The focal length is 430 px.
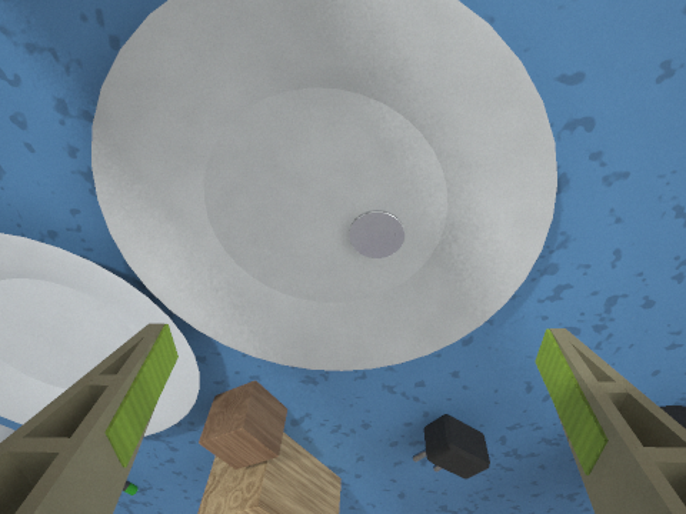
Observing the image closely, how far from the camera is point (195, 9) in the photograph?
0.138 meters

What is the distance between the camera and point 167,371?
0.418 feet

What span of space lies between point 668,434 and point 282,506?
0.239m

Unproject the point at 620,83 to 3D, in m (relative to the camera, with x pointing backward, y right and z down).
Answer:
(-0.155, 0.102, -0.063)

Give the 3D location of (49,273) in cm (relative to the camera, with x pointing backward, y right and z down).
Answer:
(-21.3, -14.3, 0.8)

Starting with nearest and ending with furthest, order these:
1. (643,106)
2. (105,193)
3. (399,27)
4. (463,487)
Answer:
1. (399,27)
2. (643,106)
3. (105,193)
4. (463,487)

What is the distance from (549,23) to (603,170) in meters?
0.065

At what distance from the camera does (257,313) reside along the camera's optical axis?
8.70 inches

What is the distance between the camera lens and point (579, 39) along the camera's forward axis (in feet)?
0.484

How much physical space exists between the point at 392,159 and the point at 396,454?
230mm

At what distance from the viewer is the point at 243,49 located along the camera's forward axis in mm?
147

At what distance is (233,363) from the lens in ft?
0.857

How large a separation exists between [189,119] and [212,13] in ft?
0.130

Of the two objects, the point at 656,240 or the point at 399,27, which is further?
the point at 656,240

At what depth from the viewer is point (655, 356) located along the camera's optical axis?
0.236 m

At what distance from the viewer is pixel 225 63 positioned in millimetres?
150

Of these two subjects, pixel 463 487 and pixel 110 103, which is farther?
pixel 463 487

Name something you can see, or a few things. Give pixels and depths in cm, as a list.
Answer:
- coin (376, 234): 19.3 cm
- plate (312, 147): 17.3 cm
- block (245, 426): 24.4 cm
- charger (455, 447): 25.9 cm
